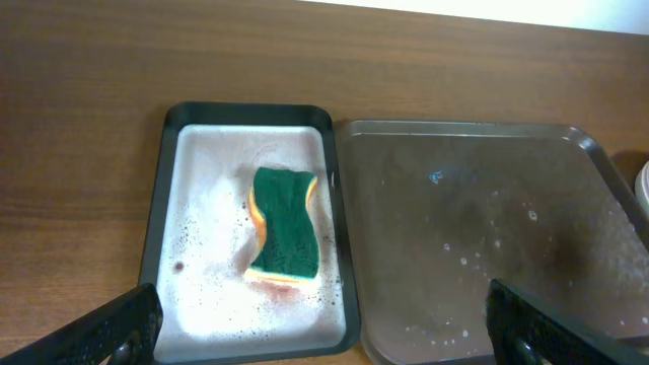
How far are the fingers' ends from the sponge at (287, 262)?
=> 21.5 centimetres away.
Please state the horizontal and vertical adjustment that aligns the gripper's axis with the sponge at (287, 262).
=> You'd move 3.5 centimetres to the left and 12.7 centimetres down.
